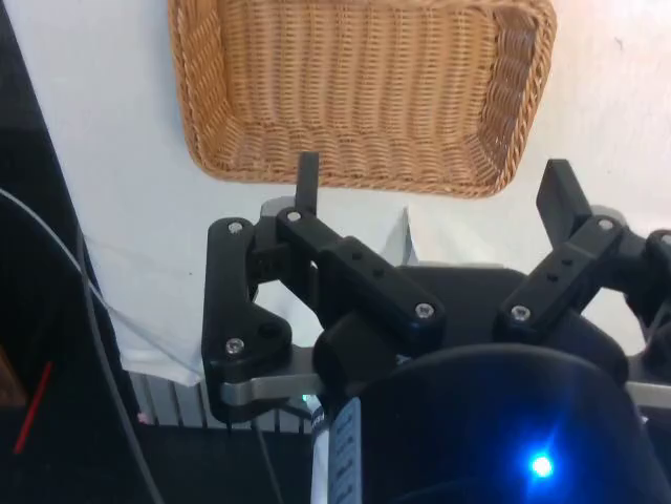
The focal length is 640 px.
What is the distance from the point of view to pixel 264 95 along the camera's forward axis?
1.940ft

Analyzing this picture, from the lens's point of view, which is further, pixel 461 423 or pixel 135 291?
pixel 135 291

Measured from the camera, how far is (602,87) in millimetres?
580

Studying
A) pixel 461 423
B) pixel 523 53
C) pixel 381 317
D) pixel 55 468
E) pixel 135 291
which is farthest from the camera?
pixel 55 468

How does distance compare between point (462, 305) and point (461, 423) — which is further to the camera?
point (462, 305)

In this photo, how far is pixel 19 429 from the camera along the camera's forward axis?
1.063 m

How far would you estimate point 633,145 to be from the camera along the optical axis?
24.41 inches

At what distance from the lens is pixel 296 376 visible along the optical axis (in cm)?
14.2

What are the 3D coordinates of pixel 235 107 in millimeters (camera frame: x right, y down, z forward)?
(-96, -146, 600)

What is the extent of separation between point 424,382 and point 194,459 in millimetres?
989

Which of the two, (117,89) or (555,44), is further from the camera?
(117,89)

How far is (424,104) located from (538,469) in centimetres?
52.8

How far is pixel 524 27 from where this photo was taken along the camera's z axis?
0.510 meters

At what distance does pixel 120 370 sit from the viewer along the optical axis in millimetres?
971

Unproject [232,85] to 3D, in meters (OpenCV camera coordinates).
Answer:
(-0.096, -0.162, 0.585)

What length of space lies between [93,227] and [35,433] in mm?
502

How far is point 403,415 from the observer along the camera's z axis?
11.2 cm

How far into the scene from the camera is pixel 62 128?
2.112 ft

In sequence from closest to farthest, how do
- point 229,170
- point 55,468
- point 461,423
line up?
point 461,423
point 229,170
point 55,468

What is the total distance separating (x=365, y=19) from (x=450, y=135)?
14.2cm

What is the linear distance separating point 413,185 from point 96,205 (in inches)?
14.15

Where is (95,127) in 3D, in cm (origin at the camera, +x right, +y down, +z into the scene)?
(-24.1, -13.5, 64.0)

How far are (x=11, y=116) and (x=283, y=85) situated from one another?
44.03 inches
